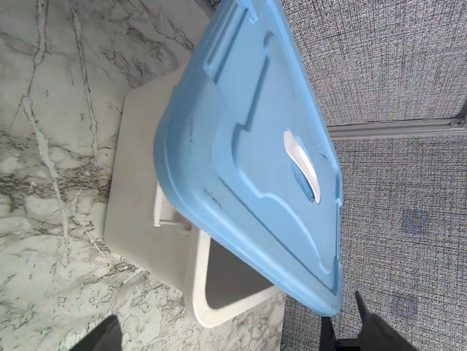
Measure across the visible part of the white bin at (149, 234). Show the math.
Actual size ≈ 24.5 cm
Edge pixels: (123, 107), (217, 325)
Size in the image = √((217 − 123)² + (325 − 107)²) = 237 px
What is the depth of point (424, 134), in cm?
74.5
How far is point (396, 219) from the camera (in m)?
0.76
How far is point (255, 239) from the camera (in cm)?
17.9
